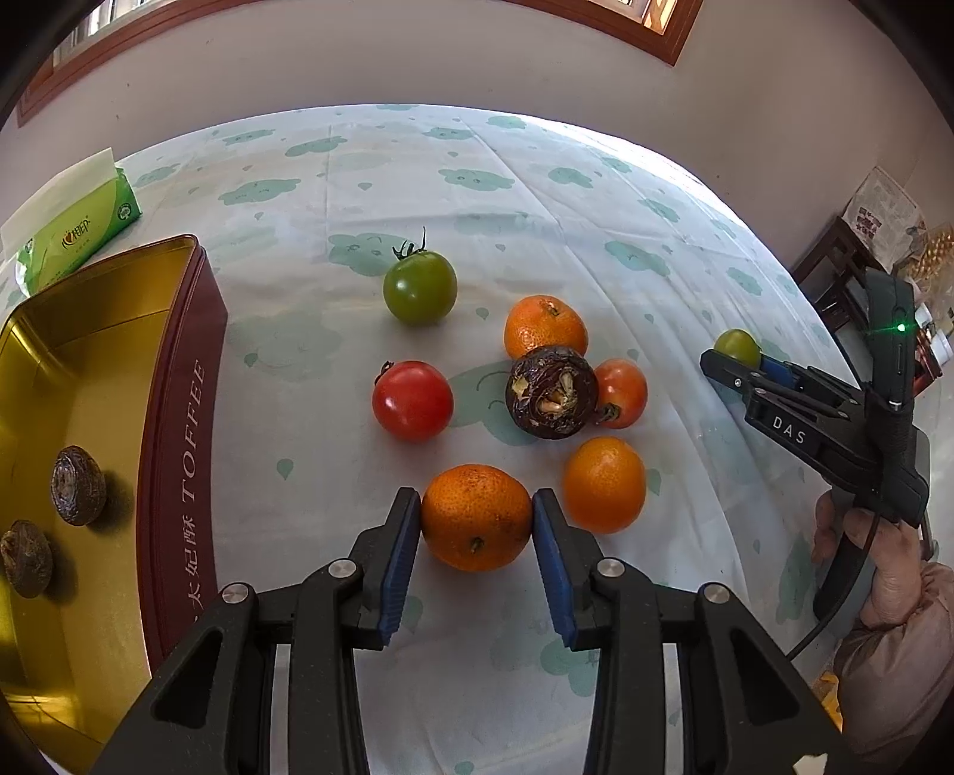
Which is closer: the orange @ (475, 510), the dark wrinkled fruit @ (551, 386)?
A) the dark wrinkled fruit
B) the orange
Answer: B) the orange
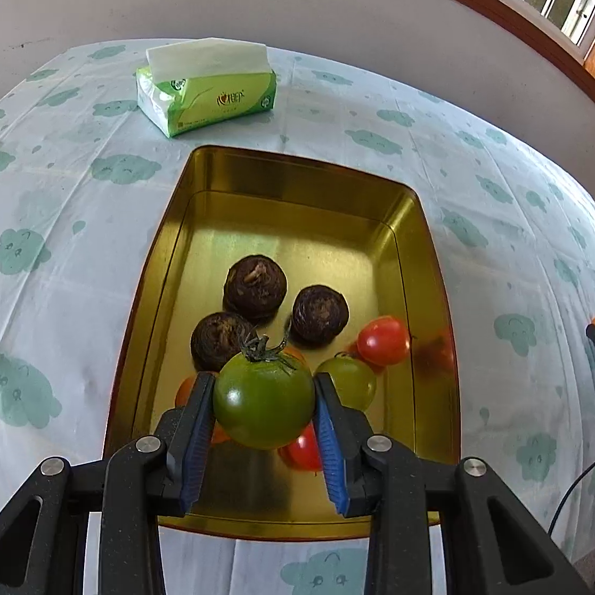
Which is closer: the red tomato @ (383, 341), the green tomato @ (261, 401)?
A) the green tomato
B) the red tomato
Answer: A) the green tomato
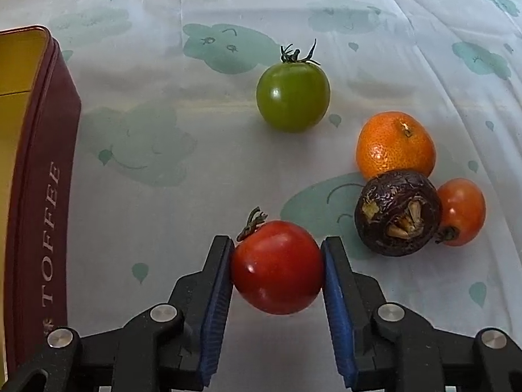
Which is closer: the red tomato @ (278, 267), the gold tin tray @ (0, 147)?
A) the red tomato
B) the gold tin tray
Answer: A) the red tomato
